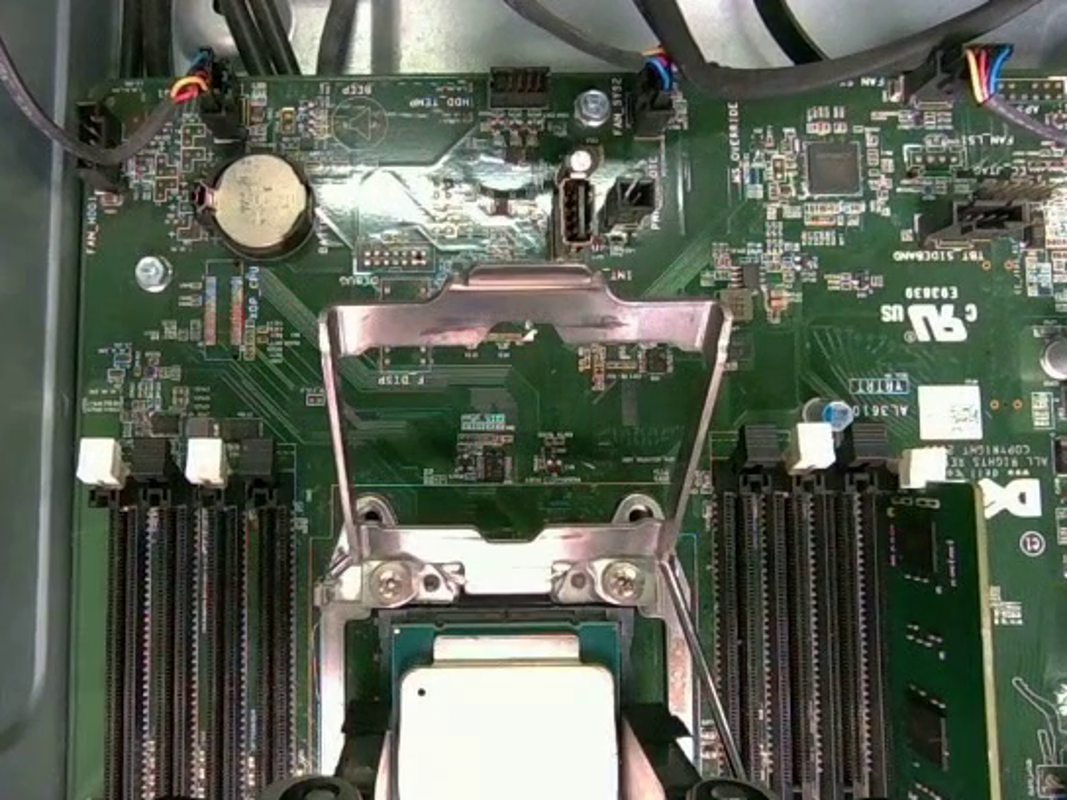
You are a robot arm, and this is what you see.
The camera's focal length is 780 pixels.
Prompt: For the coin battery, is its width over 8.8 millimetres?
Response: yes

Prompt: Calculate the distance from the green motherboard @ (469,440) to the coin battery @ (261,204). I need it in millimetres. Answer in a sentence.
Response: Measured point to point, the green motherboard and the coin battery are 65 millimetres apart.

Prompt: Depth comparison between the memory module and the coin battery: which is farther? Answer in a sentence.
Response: Of the memory module and the coin battery, the one sitting further away is the coin battery.

